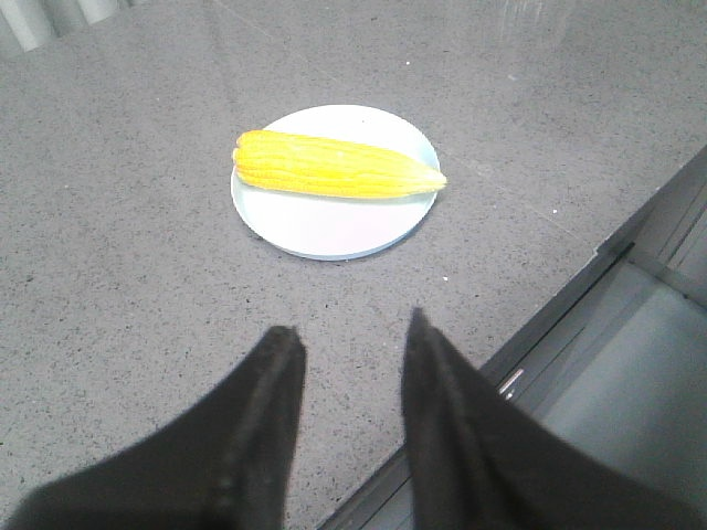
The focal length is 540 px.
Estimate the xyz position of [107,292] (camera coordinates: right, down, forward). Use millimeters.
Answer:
(-196, 41, 433)

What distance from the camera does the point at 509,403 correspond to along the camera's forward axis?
0.09 m

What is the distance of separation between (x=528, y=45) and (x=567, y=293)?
323 mm

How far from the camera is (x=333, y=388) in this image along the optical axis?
1.224ft

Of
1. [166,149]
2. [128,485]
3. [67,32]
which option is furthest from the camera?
[67,32]

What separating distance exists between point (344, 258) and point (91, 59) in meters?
0.43

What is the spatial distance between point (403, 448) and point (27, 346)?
0.939 feet

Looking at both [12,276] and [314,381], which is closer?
[314,381]

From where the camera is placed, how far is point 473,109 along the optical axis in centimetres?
55.1

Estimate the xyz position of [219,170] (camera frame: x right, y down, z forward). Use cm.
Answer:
(-12.8, -6.6, 51.3)

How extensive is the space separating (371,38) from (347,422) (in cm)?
45.8

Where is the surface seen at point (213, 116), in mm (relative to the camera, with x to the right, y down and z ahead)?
(-146, -129, 565)

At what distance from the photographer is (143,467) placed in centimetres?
6.6

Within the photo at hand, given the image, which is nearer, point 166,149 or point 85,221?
point 85,221

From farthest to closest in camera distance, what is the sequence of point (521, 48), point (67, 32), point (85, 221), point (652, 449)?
point (652, 449) → point (67, 32) → point (521, 48) → point (85, 221)

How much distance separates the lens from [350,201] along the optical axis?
0.48 m

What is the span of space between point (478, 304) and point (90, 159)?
39.4 centimetres

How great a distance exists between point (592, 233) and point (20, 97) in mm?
604

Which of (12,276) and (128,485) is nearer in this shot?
(128,485)

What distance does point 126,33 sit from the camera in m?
0.67

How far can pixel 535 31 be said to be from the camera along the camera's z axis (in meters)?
0.63

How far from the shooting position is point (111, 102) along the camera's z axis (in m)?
0.59

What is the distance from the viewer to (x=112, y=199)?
497 mm
